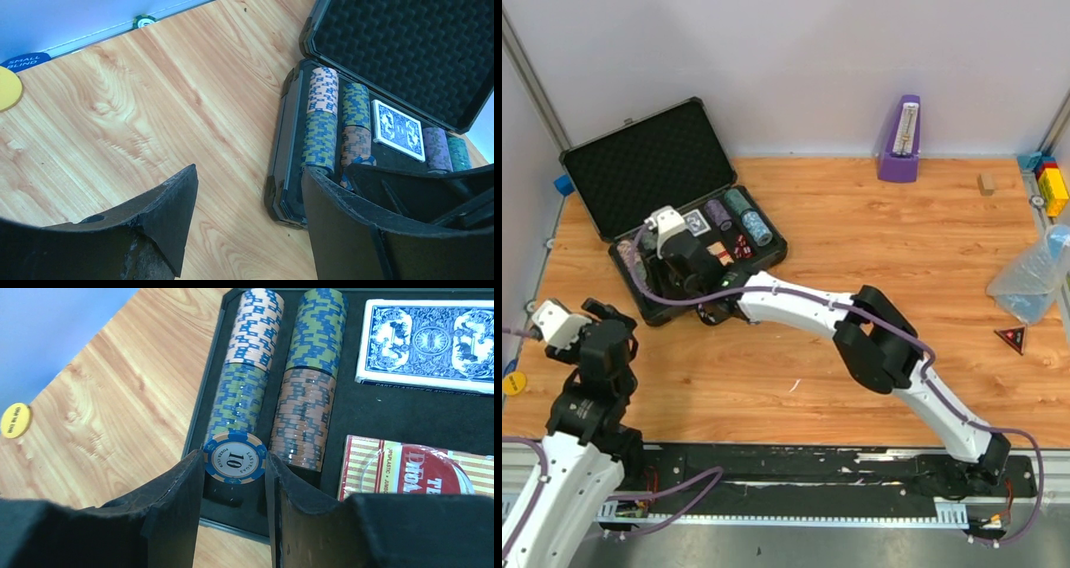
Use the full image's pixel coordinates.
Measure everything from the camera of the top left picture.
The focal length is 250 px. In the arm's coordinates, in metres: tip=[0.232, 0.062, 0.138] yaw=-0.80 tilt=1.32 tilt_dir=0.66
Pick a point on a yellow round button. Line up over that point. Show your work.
Yellow round button: pixel (5, 87)
Going straight down, the gripper lands at: (198, 205)
Offset right in the image ~ -0.182 m
Offset up in the image ~ 0.088 m
Image right, in the arm's axes = (cos(yaw), sin(yaw)) = (cos(-0.80), sin(-0.80)) = (0.697, -0.717)
Image up, in the arm's axes = (-sin(yaw), cos(yaw)) = (0.717, 0.697)
Move = offset right * image right + offset up * image up = -0.182 * (0.697, -0.717) + 0.088 * (0.717, 0.697) = (-0.064, 0.192) m
Target = tip + move = (0.232, 0.062) + (-0.064, 0.192) = (0.168, 0.254) m
Length of the move = sqrt((-0.064)**2 + 0.192**2) = 0.202 m
Lined up already (within 0.02 m)? 0.202 >= 0.02, so no
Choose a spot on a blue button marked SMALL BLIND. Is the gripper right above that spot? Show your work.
Blue button marked SMALL BLIND: pixel (26, 60)
Going straight down, the gripper lands at: (198, 205)
Offset right in the image ~ -0.189 m
Offset up in the image ~ 0.135 m
Image right, in the arm's axes = (cos(yaw), sin(yaw)) = (cos(-0.80), sin(-0.80)) = (0.697, -0.717)
Image up, in the arm's axes = (-sin(yaw), cos(yaw)) = (0.717, 0.697)
Move = offset right * image right + offset up * image up = -0.189 * (0.697, -0.717) + 0.135 * (0.717, 0.697) = (-0.035, 0.230) m
Target = tip + move = (0.232, 0.062) + (-0.035, 0.230) = (0.197, 0.292) m
Length of the move = sqrt((-0.035)**2 + 0.230**2) = 0.233 m
Lined up (within 0.02 m)? 0.233 >= 0.02, so no
